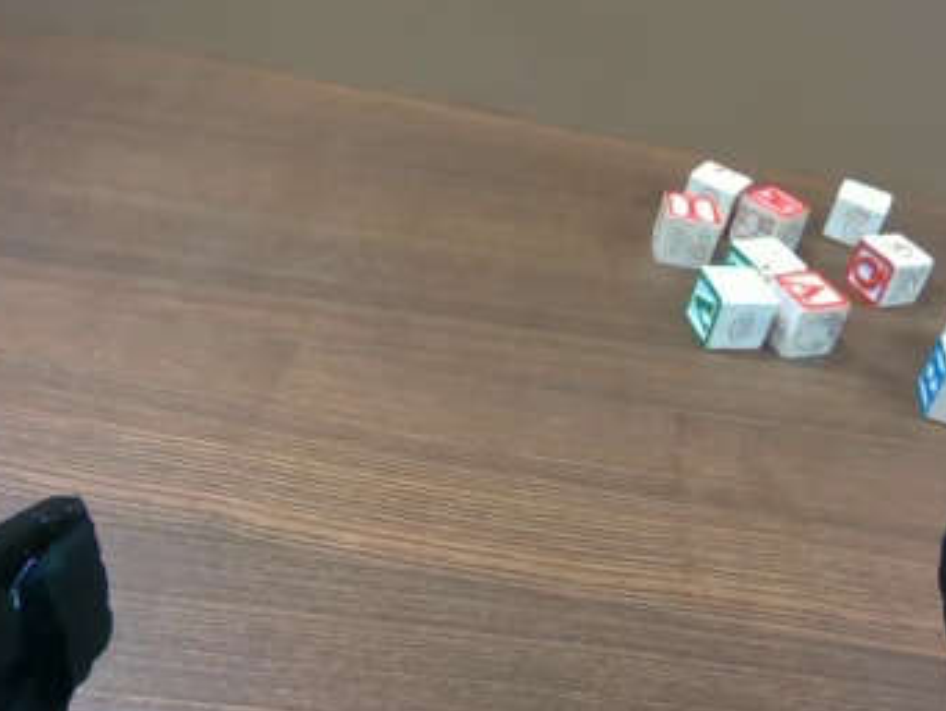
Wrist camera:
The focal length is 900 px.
required lateral move for the baseball cube at (731, 311):
Right
TCP to the baseball cube at (731, 311) along tool axis:
29.1 cm
